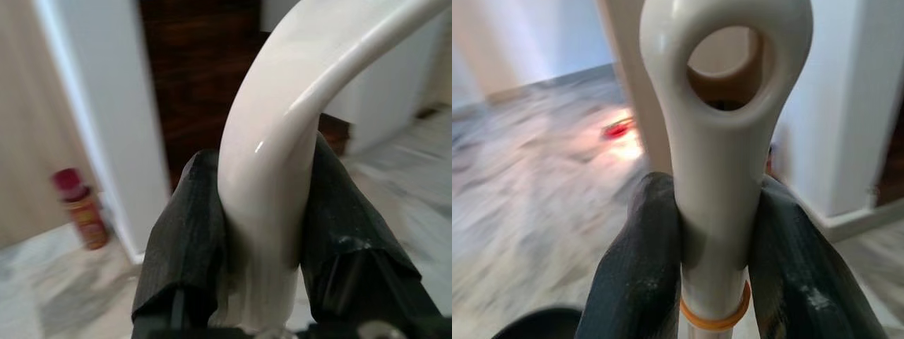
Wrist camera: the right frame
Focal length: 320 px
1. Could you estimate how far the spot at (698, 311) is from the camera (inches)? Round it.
4 inches
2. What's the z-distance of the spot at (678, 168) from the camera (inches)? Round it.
3 inches
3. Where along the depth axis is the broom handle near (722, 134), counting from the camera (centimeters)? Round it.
6 centimeters
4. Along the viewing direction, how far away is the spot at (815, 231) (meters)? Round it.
0.07 meters
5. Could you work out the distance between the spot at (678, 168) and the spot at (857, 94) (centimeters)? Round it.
84 centimeters
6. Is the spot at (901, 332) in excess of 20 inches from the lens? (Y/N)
Y
